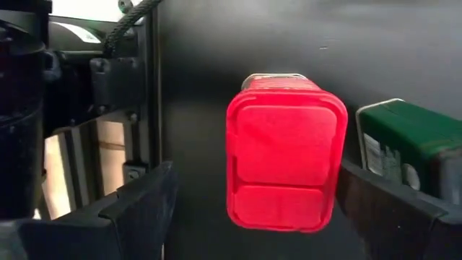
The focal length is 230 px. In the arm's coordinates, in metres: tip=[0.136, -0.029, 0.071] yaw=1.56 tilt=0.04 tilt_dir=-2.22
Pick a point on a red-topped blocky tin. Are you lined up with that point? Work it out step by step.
Red-topped blocky tin: at (284, 162)
Where the gripper would land: (254, 173)
Gap right in the picture ≈ 0.010 m
Gap up in the picture ≈ 0.013 m
Picture right, in the arm's axes = (cos(yaw), sin(yaw)) = (cos(1.56), sin(1.56)) = (0.011, 1.000)
Picture up, in the arm's axes = (-sin(yaw), cos(yaw)) = (-1.000, 0.011)
Move = gap right × picture right + gap up × picture up = 0.010 × (0.011, 1.000) + 0.013 × (-1.000, 0.011) = (-0.013, 0.010) m
Goal = tip + move = (0.136, -0.029) + (-0.013, 0.010) = (0.123, -0.019) m
Length of the move = √((-0.013)² + 0.010²) = 0.016 m
Lined up (within 0.02 m)? 0.016 < 0.02, so yes
